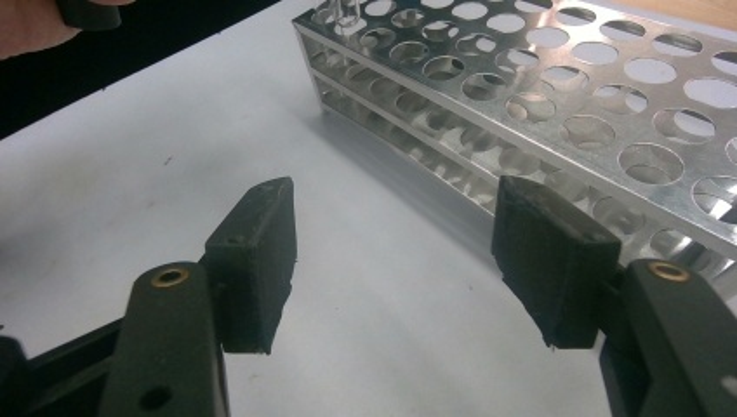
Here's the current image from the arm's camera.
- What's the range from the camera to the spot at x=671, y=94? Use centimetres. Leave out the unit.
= 14.3
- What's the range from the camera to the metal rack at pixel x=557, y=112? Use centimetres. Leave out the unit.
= 14.7
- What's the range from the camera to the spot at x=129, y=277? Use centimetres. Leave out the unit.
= 21.9
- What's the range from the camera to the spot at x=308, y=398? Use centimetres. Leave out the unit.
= 16.6
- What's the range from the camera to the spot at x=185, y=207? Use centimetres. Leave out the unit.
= 24.7
